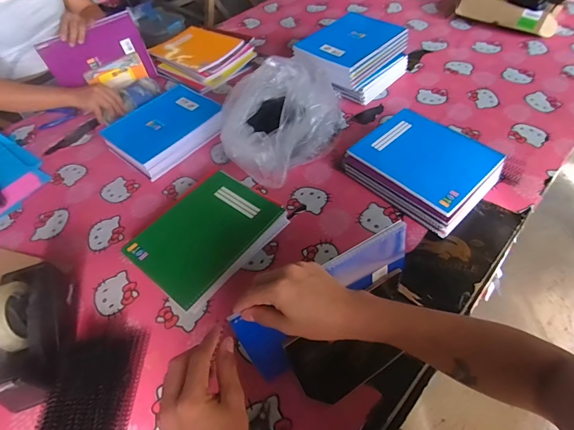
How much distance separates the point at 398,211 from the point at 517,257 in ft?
3.82

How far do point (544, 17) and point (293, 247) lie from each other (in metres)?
1.07

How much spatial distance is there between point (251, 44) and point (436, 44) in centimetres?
60.4

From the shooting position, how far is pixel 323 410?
0.54 m

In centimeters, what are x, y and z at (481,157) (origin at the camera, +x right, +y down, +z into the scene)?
(40.2, -11.9, 70.9)

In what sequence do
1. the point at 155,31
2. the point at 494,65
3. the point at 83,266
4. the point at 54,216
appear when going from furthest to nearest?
1. the point at 155,31
2. the point at 494,65
3. the point at 54,216
4. the point at 83,266

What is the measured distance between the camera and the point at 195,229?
73.3 cm

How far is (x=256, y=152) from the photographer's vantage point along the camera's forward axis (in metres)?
0.73

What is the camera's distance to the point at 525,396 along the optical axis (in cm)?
34.3

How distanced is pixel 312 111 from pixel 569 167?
6.214ft

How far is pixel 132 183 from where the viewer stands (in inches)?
35.45

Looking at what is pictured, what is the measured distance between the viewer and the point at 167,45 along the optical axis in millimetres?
1246

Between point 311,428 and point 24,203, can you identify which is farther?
point 24,203

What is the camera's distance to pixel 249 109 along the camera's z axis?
0.82 meters

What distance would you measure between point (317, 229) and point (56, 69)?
860mm

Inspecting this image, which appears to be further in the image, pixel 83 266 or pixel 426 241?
pixel 83 266

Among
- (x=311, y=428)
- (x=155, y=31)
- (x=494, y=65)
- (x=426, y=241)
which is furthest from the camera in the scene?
(x=155, y=31)

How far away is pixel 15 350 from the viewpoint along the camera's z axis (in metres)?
0.61

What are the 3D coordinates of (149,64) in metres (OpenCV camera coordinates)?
(-0.423, -0.472, 1.132)

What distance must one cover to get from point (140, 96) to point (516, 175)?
38.65 inches

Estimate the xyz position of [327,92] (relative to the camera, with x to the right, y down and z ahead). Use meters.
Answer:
(0.102, -0.300, 0.855)

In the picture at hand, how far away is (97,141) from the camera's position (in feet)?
3.38
